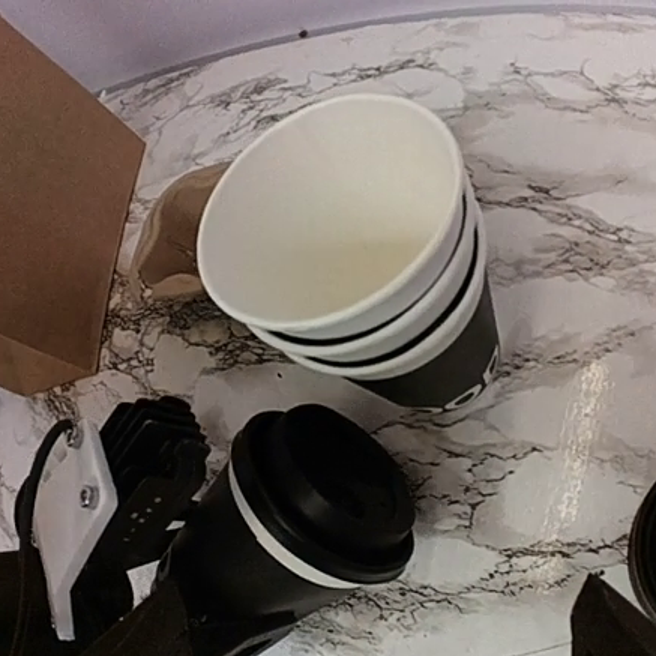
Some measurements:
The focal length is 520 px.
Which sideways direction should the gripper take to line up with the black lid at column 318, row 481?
left
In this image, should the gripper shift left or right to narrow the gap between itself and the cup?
left
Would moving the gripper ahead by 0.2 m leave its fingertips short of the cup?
no
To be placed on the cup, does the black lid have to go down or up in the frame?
up
